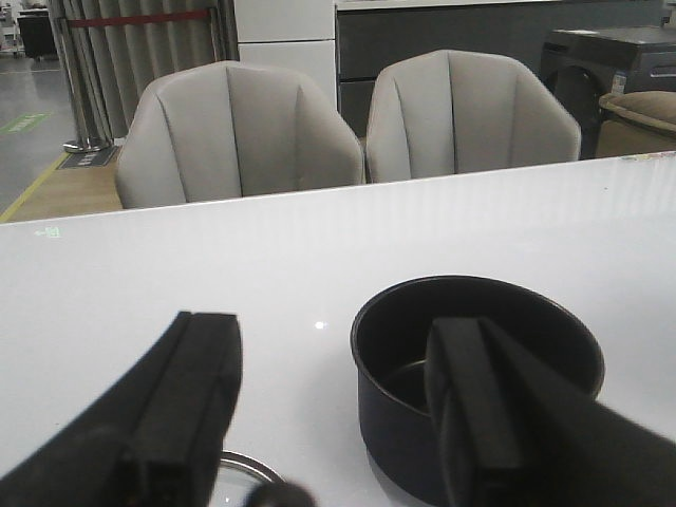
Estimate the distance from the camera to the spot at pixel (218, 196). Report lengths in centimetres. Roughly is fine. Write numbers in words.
One hundred seven centimetres.
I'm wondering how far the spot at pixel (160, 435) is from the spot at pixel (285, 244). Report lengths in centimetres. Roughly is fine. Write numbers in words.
Sixty-three centimetres.
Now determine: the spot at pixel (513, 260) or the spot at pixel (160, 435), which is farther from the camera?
The spot at pixel (513, 260).
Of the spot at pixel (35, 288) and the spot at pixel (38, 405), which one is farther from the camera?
The spot at pixel (35, 288).
